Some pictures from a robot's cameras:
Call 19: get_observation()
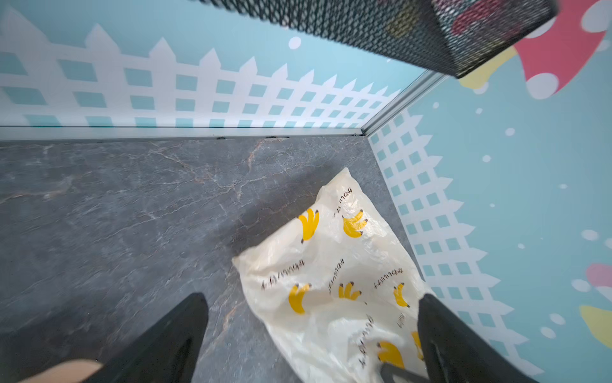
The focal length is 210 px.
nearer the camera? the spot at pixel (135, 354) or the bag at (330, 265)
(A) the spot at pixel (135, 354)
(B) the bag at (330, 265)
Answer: (A) the spot at pixel (135, 354)
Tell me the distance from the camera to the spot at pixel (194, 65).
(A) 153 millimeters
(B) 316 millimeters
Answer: (B) 316 millimeters
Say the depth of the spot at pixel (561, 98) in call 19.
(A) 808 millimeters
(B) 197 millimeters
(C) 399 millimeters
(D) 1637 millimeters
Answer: (C) 399 millimeters
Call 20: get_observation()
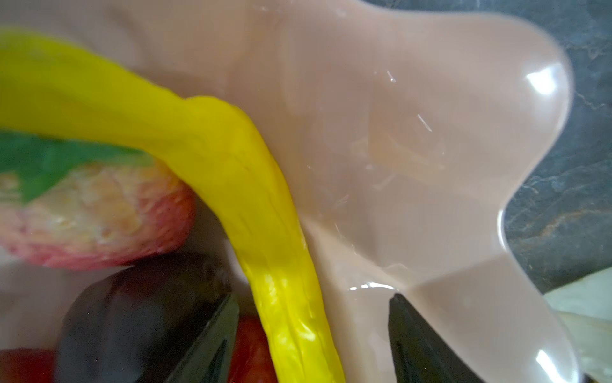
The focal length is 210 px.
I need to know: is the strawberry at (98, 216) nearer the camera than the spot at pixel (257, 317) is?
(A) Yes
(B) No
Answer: (A) Yes
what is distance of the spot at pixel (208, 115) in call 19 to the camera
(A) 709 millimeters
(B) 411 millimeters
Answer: (B) 411 millimeters
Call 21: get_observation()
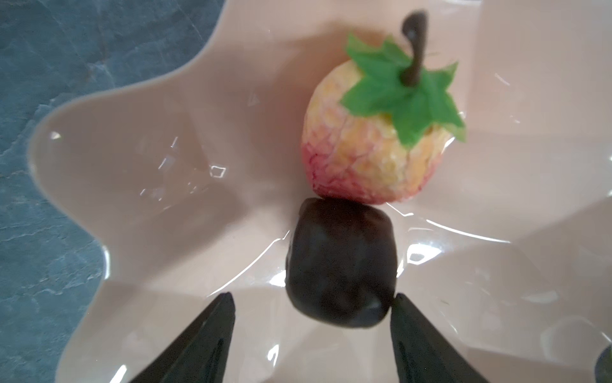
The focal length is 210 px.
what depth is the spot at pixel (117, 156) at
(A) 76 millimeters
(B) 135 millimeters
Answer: (A) 76 millimeters
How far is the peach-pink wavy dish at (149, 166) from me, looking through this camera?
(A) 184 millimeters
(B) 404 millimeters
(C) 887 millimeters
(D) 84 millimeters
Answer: (D) 84 millimeters
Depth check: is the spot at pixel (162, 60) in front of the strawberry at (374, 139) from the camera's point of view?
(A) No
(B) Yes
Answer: (A) No
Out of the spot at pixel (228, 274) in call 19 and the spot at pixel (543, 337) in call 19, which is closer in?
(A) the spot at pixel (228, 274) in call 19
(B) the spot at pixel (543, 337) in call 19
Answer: (A) the spot at pixel (228, 274) in call 19
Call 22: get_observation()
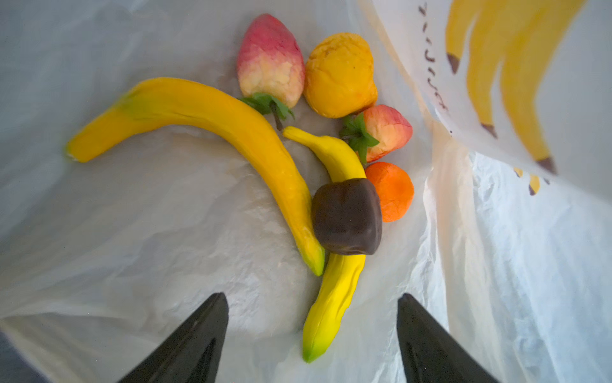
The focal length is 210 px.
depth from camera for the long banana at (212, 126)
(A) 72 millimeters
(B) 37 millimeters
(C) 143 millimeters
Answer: (C) 143 millimeters
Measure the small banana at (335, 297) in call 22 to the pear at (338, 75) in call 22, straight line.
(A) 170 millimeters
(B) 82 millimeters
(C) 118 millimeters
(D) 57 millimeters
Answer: (A) 170 millimeters
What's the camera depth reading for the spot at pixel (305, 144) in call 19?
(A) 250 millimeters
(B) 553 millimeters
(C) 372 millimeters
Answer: (B) 553 millimeters
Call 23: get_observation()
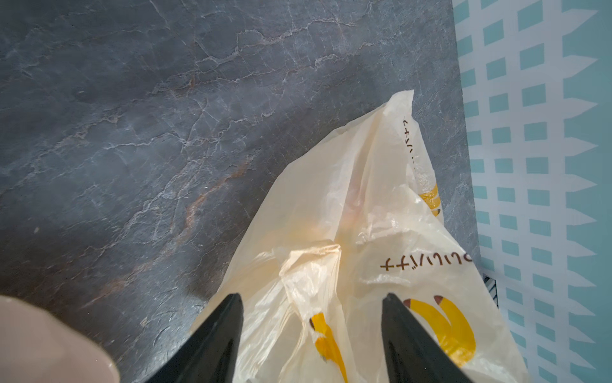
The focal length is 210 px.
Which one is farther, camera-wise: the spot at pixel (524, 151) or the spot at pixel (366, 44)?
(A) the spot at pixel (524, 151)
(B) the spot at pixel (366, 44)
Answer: (A) the spot at pixel (524, 151)
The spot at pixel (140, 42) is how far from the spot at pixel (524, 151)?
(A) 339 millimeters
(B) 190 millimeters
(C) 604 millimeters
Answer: (C) 604 millimeters
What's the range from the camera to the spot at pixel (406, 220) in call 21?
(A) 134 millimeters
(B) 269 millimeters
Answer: (A) 134 millimeters
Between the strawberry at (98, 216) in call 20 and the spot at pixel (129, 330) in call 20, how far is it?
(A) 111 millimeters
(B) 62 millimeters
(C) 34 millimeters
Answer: (C) 34 millimeters
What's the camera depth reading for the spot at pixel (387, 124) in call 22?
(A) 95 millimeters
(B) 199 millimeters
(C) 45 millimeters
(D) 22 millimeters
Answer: (B) 199 millimeters
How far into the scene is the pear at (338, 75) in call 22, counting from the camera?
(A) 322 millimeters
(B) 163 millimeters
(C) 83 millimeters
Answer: (B) 163 millimeters
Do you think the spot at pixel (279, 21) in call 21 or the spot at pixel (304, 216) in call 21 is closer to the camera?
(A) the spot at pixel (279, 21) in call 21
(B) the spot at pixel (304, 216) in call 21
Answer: (A) the spot at pixel (279, 21) in call 21
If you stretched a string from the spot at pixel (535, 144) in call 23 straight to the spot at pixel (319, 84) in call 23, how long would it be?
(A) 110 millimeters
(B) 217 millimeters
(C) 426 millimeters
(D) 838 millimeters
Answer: (C) 426 millimeters
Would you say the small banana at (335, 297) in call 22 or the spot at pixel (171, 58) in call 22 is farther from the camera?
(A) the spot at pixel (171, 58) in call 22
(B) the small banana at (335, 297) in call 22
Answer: (B) the small banana at (335, 297) in call 22
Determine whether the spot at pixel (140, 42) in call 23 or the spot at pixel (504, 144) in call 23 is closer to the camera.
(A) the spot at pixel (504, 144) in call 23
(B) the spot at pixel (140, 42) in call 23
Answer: (B) the spot at pixel (140, 42) in call 23
